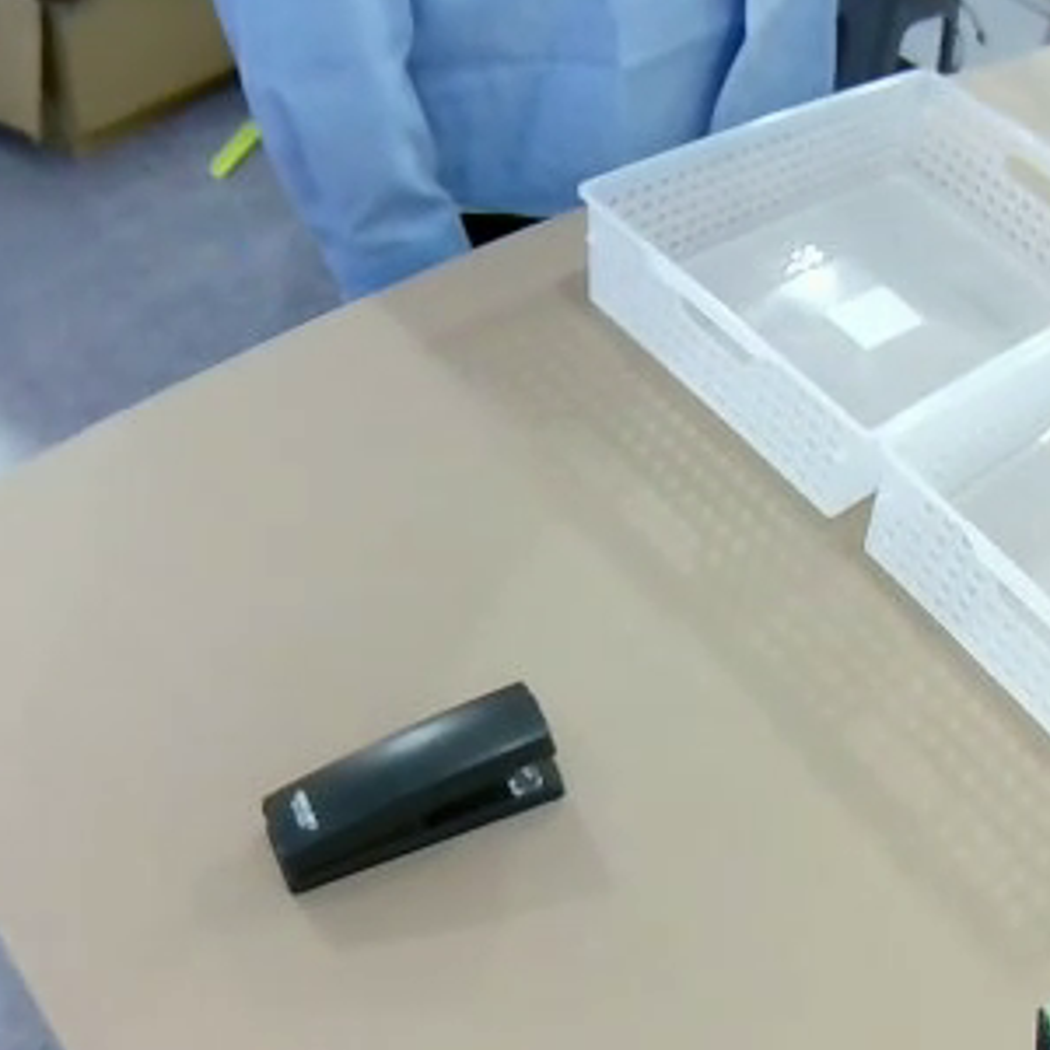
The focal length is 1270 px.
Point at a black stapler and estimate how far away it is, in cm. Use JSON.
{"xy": [463, 768], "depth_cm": 48.0}
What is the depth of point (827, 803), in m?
0.538
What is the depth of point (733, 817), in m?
0.530
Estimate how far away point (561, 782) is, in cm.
52.0
